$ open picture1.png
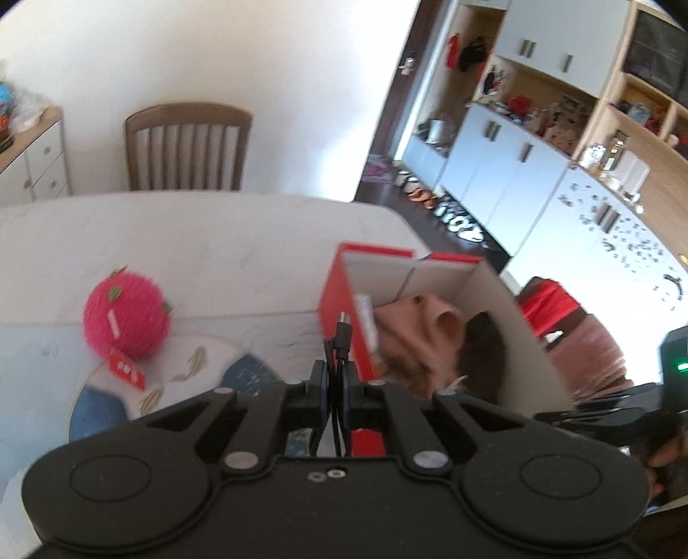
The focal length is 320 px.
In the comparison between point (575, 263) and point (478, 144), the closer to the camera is point (575, 263).
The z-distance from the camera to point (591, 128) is 1.23 m.
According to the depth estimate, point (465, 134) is 2.14 m from the camera.
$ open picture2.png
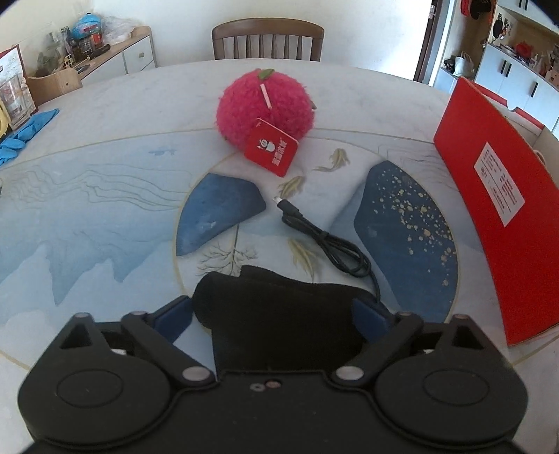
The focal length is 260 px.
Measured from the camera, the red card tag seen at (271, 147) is 0.22 m away.
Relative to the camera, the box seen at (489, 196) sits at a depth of 0.18 m.
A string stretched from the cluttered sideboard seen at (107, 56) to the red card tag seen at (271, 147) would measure 0.81 m.
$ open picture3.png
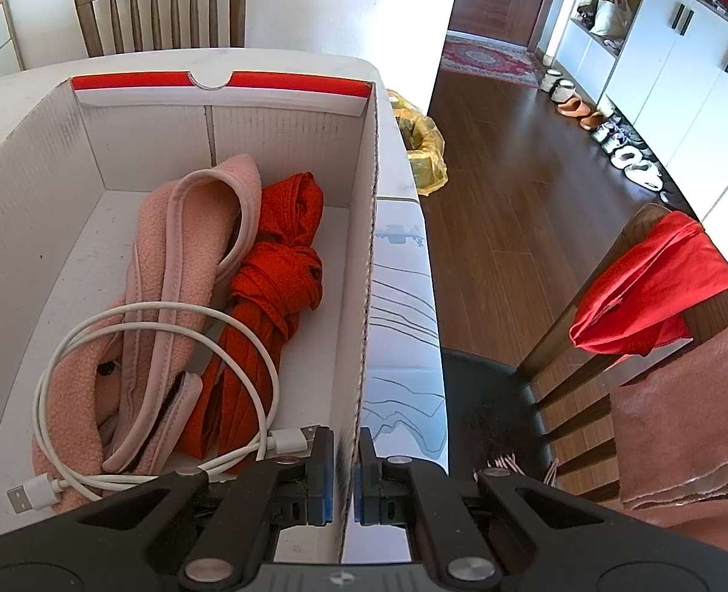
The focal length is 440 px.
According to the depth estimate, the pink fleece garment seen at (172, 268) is 0.21 m from the camera.
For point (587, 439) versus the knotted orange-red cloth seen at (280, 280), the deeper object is point (587, 439).
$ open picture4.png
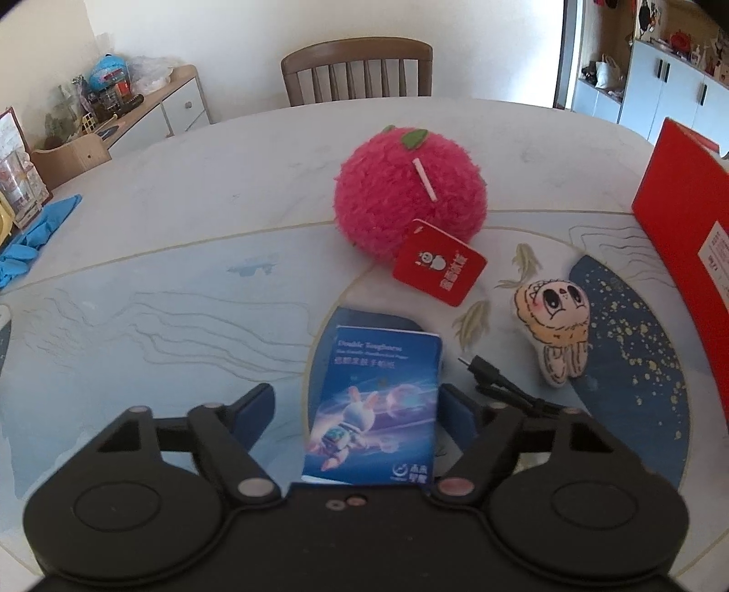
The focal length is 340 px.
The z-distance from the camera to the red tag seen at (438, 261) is 0.18 m.
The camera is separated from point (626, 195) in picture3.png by 1.70 m.
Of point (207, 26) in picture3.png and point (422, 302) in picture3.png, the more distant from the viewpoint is point (207, 26) in picture3.png.
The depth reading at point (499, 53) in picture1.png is 1.64 m.
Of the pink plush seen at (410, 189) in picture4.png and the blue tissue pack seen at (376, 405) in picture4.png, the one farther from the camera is the pink plush.
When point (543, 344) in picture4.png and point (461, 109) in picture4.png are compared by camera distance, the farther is point (461, 109) in picture4.png.
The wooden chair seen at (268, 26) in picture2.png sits 0.77 m from the camera.
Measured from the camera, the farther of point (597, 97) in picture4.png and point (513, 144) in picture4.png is point (597, 97) in picture4.png.
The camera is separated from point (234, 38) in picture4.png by 0.75 m.
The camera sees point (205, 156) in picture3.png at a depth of 0.28 m.
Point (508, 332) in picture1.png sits 0.35 m from the camera.
